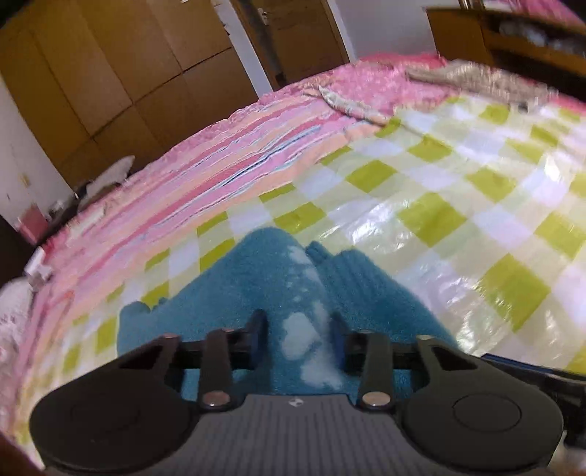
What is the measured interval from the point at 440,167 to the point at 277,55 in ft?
7.817

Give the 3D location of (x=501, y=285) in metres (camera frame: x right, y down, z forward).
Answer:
(0.170, 0.026, 0.177)

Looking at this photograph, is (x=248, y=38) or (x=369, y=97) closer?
(x=369, y=97)

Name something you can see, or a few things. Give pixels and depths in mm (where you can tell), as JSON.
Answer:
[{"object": "crumpled grey cloth", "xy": [472, 76], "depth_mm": 483}, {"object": "green-and-white checked sheet", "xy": [457, 190], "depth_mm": 262}, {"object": "small teal fleece garment", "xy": [264, 289]}, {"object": "wooden cabinet", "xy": [513, 40]}, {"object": "pink striped blanket", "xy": [205, 175], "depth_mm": 565}]

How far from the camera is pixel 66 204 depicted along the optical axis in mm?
1084

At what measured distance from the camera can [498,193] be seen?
0.241 m

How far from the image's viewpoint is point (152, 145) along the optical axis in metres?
1.723

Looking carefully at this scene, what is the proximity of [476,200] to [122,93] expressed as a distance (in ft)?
6.968

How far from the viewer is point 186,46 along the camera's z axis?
1382mm

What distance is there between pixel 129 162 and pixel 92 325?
115.7 cm

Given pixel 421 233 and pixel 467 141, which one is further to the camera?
pixel 467 141

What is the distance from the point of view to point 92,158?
1.557 meters

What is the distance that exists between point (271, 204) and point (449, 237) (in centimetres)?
24.0

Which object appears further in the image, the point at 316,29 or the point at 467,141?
the point at 316,29

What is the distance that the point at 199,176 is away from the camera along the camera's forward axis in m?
0.581

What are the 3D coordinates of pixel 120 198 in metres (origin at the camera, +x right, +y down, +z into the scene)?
(-0.613, -0.197, 0.799)

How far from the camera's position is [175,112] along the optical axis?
165.6cm

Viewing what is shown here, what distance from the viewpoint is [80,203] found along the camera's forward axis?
41.54 inches
